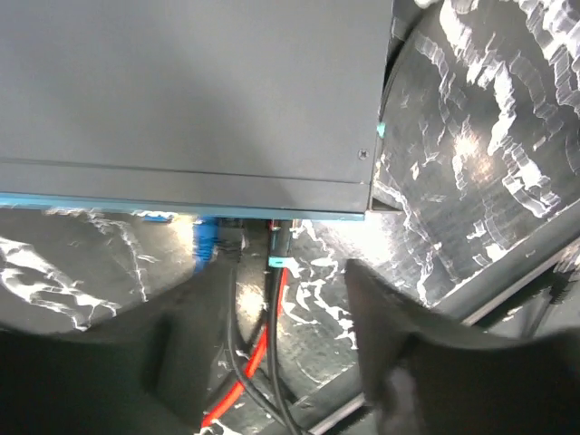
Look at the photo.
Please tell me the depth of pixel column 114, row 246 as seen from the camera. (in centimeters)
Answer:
21.4 cm
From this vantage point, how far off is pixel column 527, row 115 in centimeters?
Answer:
22.9 cm
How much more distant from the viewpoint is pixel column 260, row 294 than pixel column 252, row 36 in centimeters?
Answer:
7.4 cm
